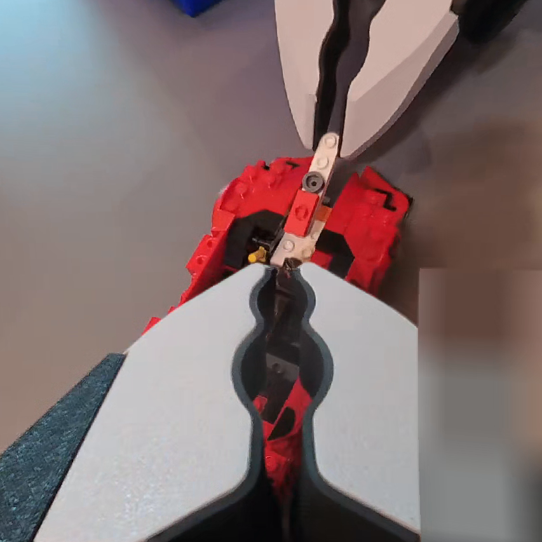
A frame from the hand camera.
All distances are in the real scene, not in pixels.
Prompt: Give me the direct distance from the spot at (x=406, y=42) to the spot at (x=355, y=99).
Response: approx 2.3 centimetres

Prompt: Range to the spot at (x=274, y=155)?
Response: It's roughly 24.1 centimetres from the lens.

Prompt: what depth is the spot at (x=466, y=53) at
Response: Roughly 25.3 centimetres from the viewpoint.

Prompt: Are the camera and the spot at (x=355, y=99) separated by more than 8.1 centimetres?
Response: Yes

